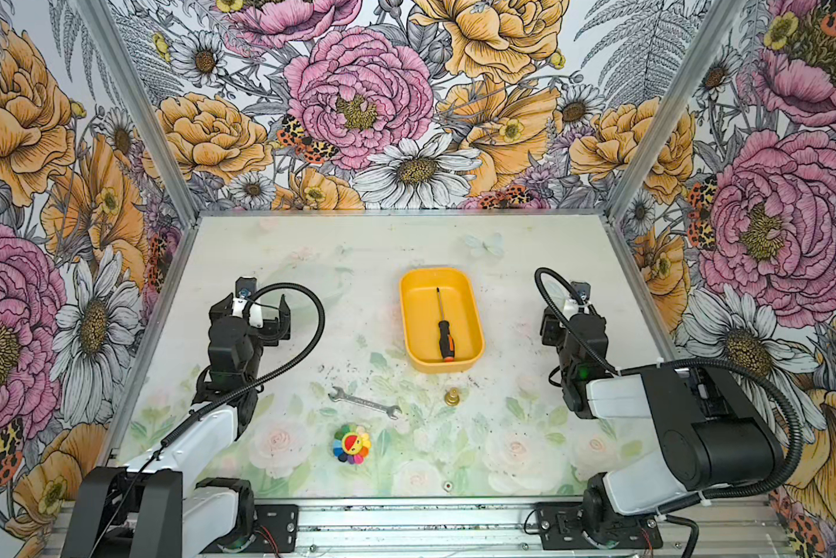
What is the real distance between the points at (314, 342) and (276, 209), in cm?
70.0
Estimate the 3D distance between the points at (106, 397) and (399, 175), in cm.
83.2
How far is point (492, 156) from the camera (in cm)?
114.3
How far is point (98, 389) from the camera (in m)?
0.882
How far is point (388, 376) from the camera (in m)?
0.936
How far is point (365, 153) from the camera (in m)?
1.132
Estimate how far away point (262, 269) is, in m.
1.119
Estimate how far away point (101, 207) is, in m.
0.889
